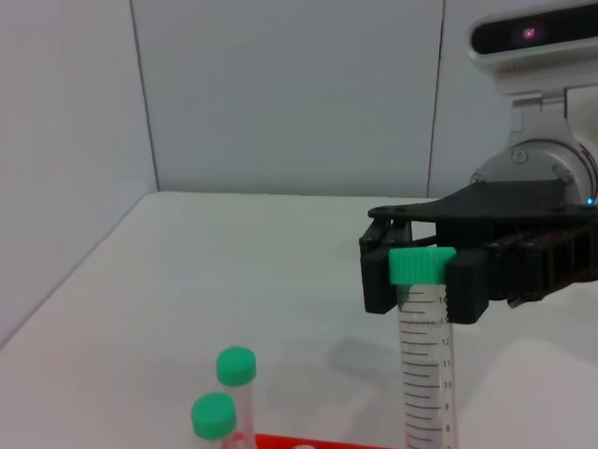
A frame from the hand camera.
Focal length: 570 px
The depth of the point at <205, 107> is 76.1 cm.
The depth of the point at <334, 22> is 69.6 cm.
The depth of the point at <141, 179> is 77.6 cm.
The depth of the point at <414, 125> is 74.3 cm.
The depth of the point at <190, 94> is 75.5 cm.
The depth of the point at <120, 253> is 64.6 cm.
